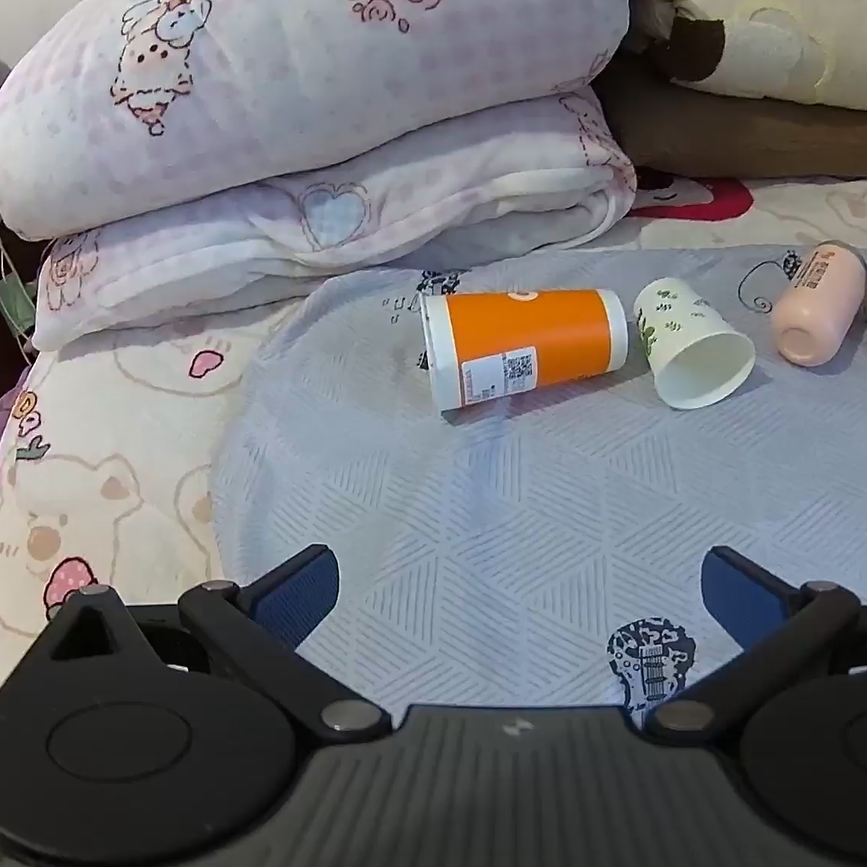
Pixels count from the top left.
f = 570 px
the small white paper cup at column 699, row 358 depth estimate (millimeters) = 362
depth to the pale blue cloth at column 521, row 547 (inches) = 13
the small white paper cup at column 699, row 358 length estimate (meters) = 0.09
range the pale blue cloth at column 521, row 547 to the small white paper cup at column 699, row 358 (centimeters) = 17
